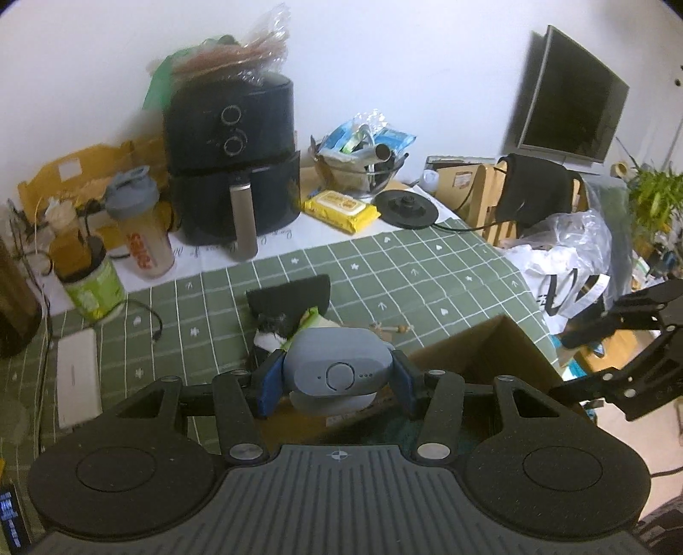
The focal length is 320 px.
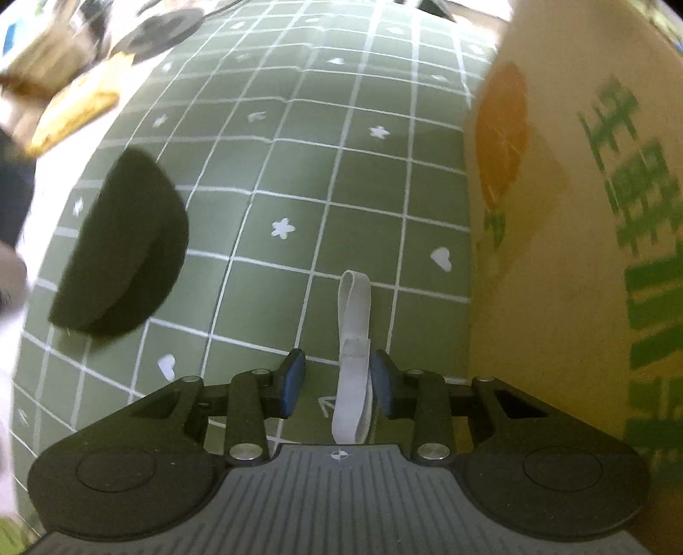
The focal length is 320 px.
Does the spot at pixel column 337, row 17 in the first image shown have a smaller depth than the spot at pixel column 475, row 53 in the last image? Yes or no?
No.
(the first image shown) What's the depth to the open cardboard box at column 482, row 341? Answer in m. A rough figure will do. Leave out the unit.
0.30
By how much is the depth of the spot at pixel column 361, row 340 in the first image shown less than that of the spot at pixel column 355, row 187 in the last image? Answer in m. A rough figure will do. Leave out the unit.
0.06
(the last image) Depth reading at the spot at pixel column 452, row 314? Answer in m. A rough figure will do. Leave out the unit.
0.18
